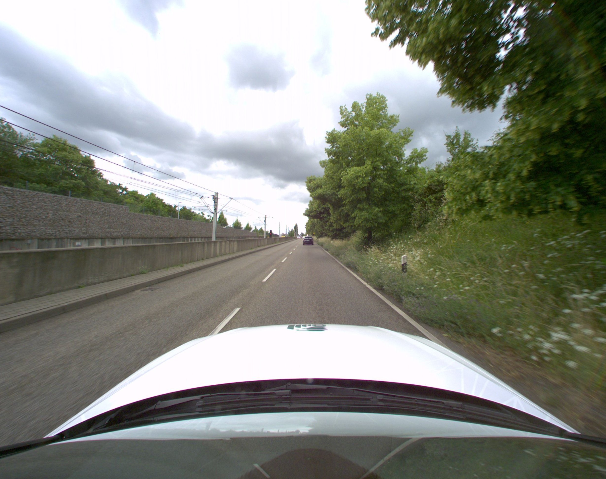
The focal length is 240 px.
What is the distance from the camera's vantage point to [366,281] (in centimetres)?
787

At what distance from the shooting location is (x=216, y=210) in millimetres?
26986

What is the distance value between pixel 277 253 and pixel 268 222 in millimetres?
38770

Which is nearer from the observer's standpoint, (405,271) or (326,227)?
(405,271)

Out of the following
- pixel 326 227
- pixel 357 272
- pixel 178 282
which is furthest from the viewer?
pixel 326 227

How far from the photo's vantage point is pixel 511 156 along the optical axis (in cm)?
331

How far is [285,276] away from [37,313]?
6219mm

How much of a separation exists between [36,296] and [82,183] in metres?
31.3

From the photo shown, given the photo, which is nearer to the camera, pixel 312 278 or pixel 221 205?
pixel 312 278

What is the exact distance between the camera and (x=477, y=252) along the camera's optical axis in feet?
22.1

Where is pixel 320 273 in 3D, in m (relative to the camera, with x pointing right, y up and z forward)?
(0.72, -1.36, 9.63)

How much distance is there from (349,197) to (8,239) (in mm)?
17771

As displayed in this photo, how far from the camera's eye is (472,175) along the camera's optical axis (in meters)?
3.75

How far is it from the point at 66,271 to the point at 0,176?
39.6 meters

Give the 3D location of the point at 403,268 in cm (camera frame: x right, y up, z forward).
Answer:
(263, -74, 625)

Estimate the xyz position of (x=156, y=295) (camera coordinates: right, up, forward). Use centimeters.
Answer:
(-385, -145, 631)

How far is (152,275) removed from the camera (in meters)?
8.32

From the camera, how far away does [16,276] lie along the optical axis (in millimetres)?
4871

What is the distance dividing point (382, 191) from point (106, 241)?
2050 centimetres

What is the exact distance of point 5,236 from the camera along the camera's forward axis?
39.7ft

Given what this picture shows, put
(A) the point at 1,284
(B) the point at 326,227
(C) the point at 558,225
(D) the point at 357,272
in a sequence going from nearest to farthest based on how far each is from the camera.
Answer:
(A) the point at 1,284 < (C) the point at 558,225 < (D) the point at 357,272 < (B) the point at 326,227

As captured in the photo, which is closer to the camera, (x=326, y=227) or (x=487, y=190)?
(x=487, y=190)

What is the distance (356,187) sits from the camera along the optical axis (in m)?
13.0
